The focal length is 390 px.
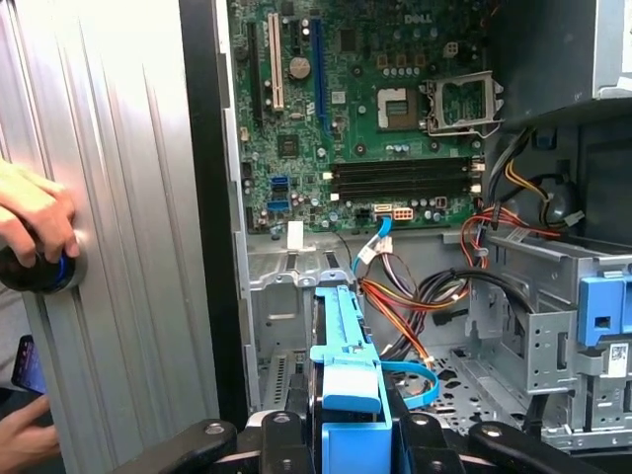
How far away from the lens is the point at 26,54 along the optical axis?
15.11 inches

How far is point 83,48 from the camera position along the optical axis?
386mm

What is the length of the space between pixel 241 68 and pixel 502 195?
0.976 feet

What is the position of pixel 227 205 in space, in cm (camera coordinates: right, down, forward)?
(-5.5, -2.2, 24.2)

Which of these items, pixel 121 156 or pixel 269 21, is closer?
pixel 269 21

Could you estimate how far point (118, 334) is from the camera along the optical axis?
17.10 inches

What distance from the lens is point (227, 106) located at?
0.793 ft

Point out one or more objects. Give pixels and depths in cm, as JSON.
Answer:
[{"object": "blue rail", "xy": [348, 369], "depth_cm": 12.9}, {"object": "round black knob", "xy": [40, 273], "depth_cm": 37.7}]

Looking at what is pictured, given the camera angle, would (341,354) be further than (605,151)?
No

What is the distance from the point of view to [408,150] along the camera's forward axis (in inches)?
15.53

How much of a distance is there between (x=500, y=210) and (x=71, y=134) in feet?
1.44

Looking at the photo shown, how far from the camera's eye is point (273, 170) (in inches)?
15.45

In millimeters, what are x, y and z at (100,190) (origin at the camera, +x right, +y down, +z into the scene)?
(-228, -55, 409)

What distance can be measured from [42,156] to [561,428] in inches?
20.88

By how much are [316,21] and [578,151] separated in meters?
0.30

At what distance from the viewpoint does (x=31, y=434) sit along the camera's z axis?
54.2cm

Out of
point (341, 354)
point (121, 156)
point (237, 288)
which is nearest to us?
point (341, 354)

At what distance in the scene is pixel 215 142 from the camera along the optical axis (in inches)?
9.26
